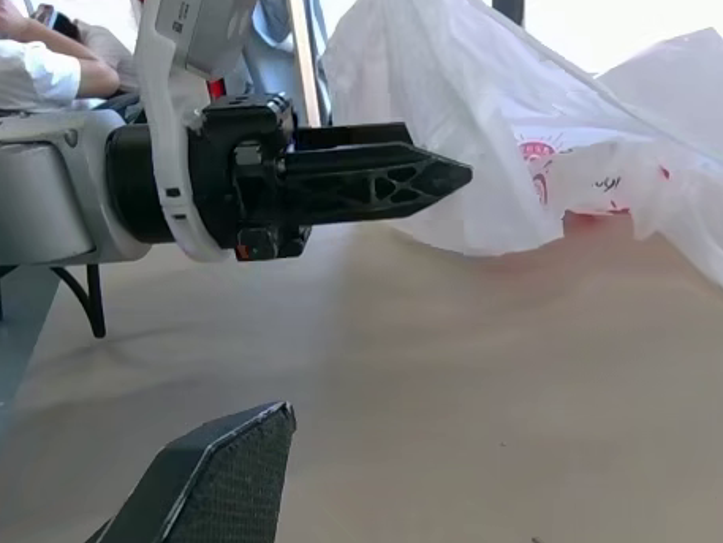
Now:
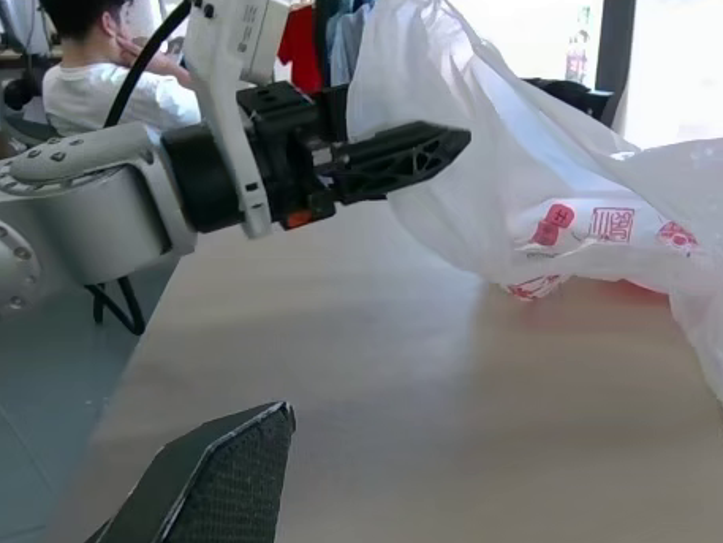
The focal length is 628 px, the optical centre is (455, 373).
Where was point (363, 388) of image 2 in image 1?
[304, 330]
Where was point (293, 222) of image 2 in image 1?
moved
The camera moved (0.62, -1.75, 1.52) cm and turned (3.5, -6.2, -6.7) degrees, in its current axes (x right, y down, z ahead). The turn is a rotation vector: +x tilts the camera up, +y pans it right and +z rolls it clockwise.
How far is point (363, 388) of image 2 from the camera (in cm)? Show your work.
In image 1: (304, 330)
Lens distortion: small
Corrected for the turn = (304, 330) rotated by (-3.5, 6.2, 6.7) degrees = (378, 356)
Shift in y = 356 − 388 = -32 px
Pixels from centre = 356 − 373 = -17 px
Depth = (focal length × move down − pixels from centre × move ahead) / shift = (628 × (-1.75) − (-17) × 1.52) / (-32) = (-1099 − (-25.84)) / (-32) = -1073.16 / (-32) = 33.5 cm
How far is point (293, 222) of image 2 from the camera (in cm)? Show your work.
In image 1: it moved, so can't triangulate
Estimated depth ≈ 29.9 cm
